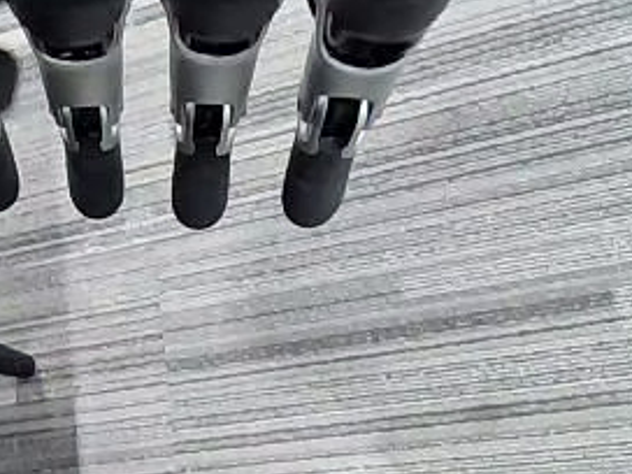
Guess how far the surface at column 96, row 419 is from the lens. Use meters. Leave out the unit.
0.582
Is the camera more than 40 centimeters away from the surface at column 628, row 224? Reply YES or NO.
YES
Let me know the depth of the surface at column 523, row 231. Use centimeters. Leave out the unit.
59.3
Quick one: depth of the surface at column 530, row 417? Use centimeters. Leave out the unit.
55.0
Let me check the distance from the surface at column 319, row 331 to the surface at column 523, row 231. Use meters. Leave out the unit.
0.159
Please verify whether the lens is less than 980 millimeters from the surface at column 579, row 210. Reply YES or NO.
YES
